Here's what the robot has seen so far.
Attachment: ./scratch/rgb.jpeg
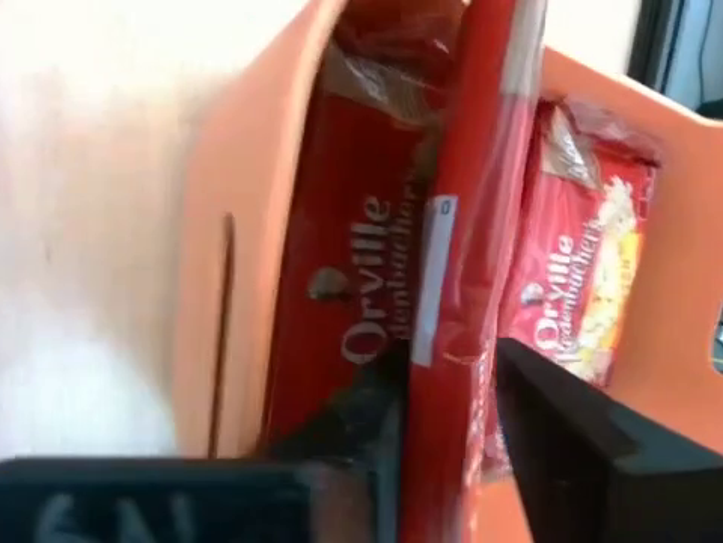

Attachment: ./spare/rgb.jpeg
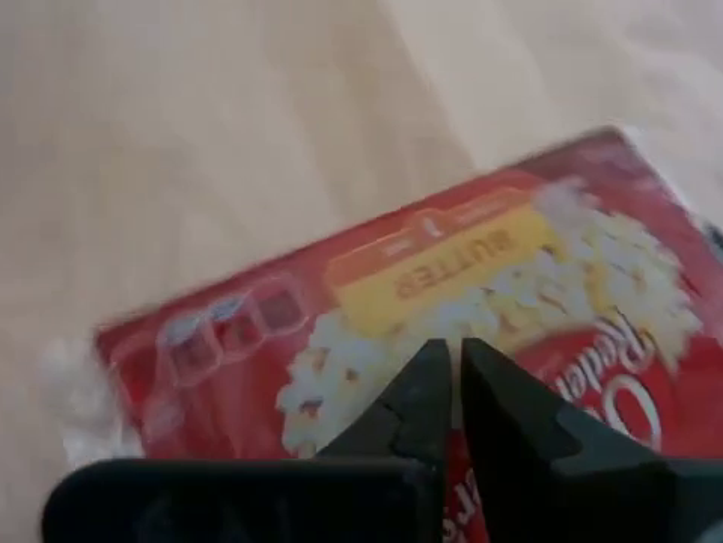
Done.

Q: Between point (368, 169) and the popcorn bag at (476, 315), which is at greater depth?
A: point (368, 169)
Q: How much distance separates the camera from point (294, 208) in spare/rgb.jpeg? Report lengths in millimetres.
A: 135 millimetres
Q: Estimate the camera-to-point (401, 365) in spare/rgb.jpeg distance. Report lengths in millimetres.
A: 106 millimetres
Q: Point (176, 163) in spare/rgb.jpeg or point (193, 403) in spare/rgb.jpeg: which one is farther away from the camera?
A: point (176, 163) in spare/rgb.jpeg
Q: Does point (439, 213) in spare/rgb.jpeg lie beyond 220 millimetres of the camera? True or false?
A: false
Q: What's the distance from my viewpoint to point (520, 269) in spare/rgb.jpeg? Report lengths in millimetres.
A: 120 millimetres
